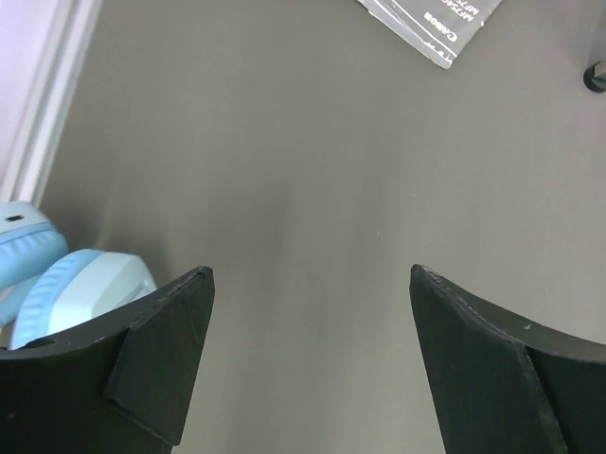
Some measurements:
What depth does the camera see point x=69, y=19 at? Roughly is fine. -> 0.28 meters
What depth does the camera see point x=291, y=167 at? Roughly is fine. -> 0.28 meters
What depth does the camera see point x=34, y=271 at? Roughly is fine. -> 0.20 meters
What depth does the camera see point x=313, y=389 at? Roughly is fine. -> 0.26 meters
